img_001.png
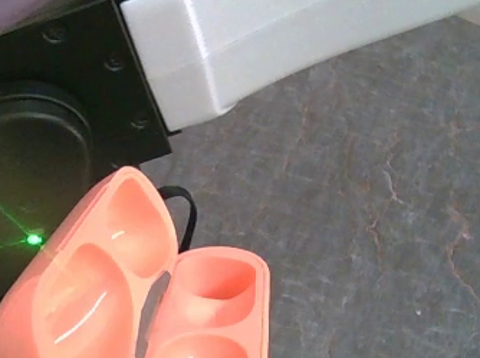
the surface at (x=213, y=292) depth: 11.3 centimetres
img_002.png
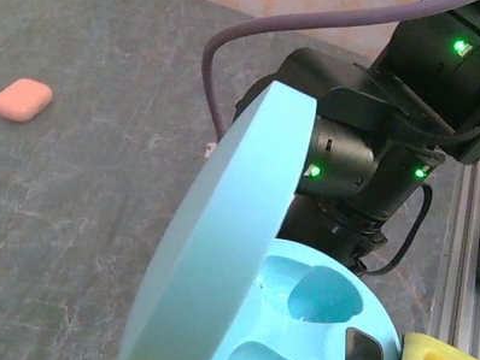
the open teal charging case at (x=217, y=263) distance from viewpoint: 6.1 centimetres
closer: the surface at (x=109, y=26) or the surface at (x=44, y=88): The surface at (x=44, y=88)
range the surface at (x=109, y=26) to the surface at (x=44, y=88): 19.0 centimetres
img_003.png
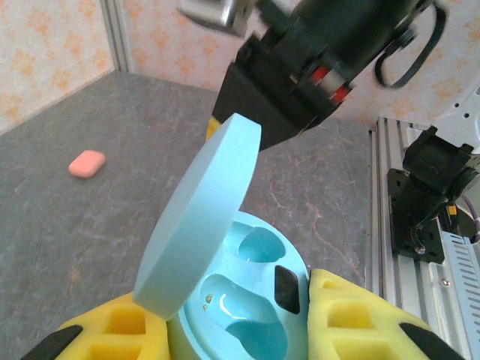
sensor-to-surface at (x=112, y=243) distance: 41.2 centimetres
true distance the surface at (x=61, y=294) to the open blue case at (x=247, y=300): 36.7 centimetres
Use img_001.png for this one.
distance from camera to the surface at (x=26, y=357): 6.1 centimetres
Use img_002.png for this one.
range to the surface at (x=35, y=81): 58.8 centimetres
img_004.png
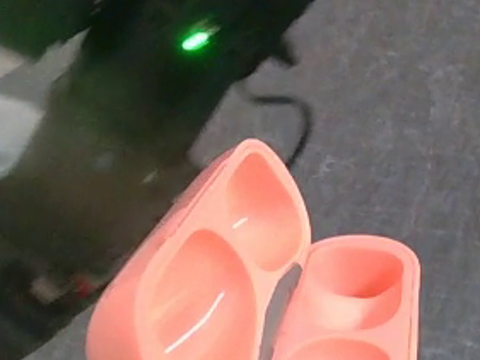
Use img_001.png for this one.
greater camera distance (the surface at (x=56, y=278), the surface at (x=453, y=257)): The surface at (x=453, y=257)
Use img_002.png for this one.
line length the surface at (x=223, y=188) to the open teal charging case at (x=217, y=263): 1.0 centimetres
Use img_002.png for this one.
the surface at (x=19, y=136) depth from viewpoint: 51.8 centimetres
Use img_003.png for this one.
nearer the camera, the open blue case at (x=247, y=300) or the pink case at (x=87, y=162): The open blue case
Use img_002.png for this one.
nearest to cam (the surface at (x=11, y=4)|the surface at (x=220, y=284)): The surface at (x=220, y=284)
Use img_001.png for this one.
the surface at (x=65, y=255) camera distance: 7.6 centimetres
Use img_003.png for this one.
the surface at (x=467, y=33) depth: 57.0 centimetres
